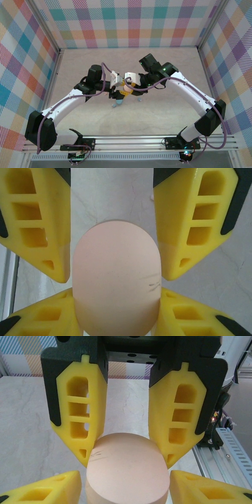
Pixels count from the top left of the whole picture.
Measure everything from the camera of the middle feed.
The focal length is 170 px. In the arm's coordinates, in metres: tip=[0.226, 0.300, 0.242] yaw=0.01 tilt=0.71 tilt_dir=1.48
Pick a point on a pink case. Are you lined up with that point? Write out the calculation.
Pink case: pixel (115, 303)
Where the gripper would land if lowered vertically: (116, 298)
Offset right in the image ~ -0.003 m
Offset up in the image ~ 0.000 m
Image right, in the arm's axes = (cos(yaw), sin(yaw)) = (cos(0.01), sin(0.01)) = (1.000, 0.010)
Image up, in the arm's axes = (-sin(yaw), cos(yaw)) = (-0.010, 1.000)
Move = offset right * image right + offset up * image up = -0.003 * (1.000, 0.010) + 0.000 * (-0.010, 1.000) = (-0.003, 0.000) m
New position = tip + move = (0.226, 0.300) + (-0.003, 0.000) = (0.223, 0.300) m
Distance to move = sqrt((-0.003)**2 + 0.000**2) = 0.003 m
Lined up (within 0.02 m)? 0.003 < 0.02, so yes
